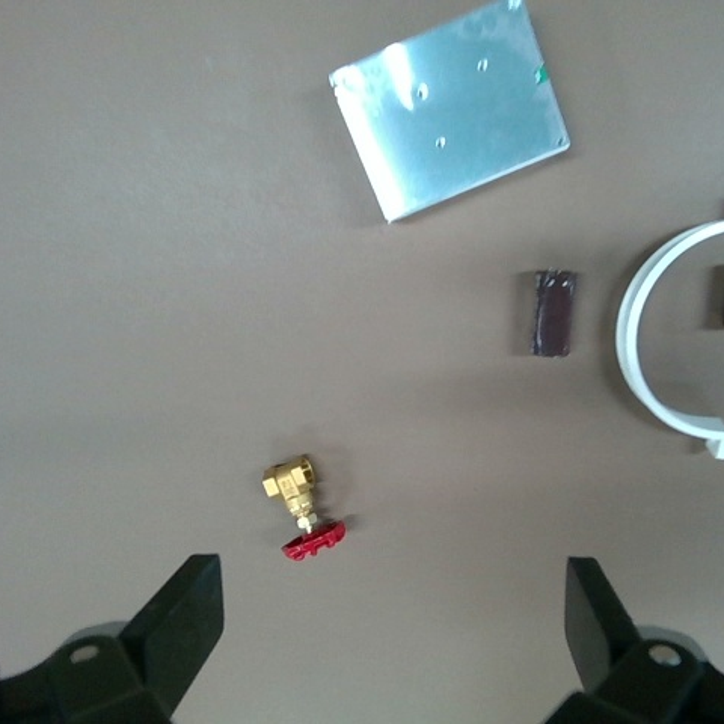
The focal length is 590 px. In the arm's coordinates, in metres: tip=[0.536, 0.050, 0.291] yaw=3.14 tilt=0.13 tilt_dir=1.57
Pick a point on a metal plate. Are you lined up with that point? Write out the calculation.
Metal plate: pixel (447, 106)
Where the gripper would land: (416, 366)
Error right in the image: about 0.026 m
Error up in the image: about 0.180 m
Image right, in the arm's axes = (cos(yaw), sin(yaw)) = (cos(3.14), sin(3.14)) = (-1.000, 0.002)
Image up, in the arm's axes = (-sin(yaw), cos(yaw)) = (-0.002, -1.000)
Move = error right * image right + error up * image up = 0.026 * (-1.000, 0.002) + 0.180 * (-0.002, -1.000) = (-0.026, -0.180) m
New position = tip + move = (0.536, 0.050) + (-0.026, -0.180) = (0.510, -0.130) m
Distance to move = sqrt((-0.026)^2 + (-0.180)^2) = 0.182 m
Lined up (within 0.02 m)? 0.182 >= 0.02, so no
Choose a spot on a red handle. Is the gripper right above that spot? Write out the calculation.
Red handle: pixel (305, 546)
Where the gripper would land: (416, 366)
Error right in the image: about -0.088 m
Error up in the image: about -0.132 m
Image right, in the arm's axes = (cos(yaw), sin(yaw)) = (cos(3.14), sin(3.14)) = (-1.000, 0.002)
Image up, in the arm's axes = (-sin(yaw), cos(yaw)) = (-0.002, -1.000)
Move = error right * image right + error up * image up = -0.088 * (-1.000, 0.002) + (-0.132) * (-0.002, -1.000) = (0.088, 0.132) m
New position = tip + move = (0.536, 0.050) + (0.088, 0.132) = (0.624, 0.182) m
Distance to move = sqrt(0.088^2 + 0.132^2) = 0.159 m
Lined up (within 0.02 m)? 0.159 >= 0.02, so no
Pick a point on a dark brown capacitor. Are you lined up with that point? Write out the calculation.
Dark brown capacitor: pixel (552, 314)
Where the gripper would land: (416, 366)
Error right in the image: about 0.101 m
Error up in the image: about 0.041 m
Image right, in the arm's axes = (cos(yaw), sin(yaw)) = (cos(3.14), sin(3.14)) = (-1.000, 0.002)
Image up, in the arm's axes = (-sin(yaw), cos(yaw)) = (-0.002, -1.000)
Move = error right * image right + error up * image up = 0.101 * (-1.000, 0.002) + 0.041 * (-0.002, -1.000) = (-0.101, -0.041) m
New position = tip + move = (0.536, 0.050) + (-0.101, -0.041) = (0.435, 0.009) m
Distance to move = sqrt((-0.101)^2 + (-0.041)^2) = 0.109 m
Lined up (within 0.02 m)? 0.109 >= 0.02, so no
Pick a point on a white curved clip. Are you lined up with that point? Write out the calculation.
White curved clip: pixel (628, 335)
Where the gripper would land: (416, 366)
Error right in the image: about 0.156 m
Error up in the image: about 0.025 m
Image right, in the arm's axes = (cos(yaw), sin(yaw)) = (cos(3.14), sin(3.14)) = (-1.000, 0.002)
Image up, in the arm's axes = (-sin(yaw), cos(yaw)) = (-0.002, -1.000)
Move = error right * image right + error up * image up = 0.156 * (-1.000, 0.002) + 0.025 * (-0.002, -1.000) = (-0.156, -0.025) m
New position = tip + move = (0.536, 0.050) + (-0.156, -0.025) = (0.380, 0.025) m
Distance to move = sqrt((-0.156)^2 + (-0.025)^2) = 0.158 m
Lined up (within 0.02 m)? 0.158 >= 0.02, so no
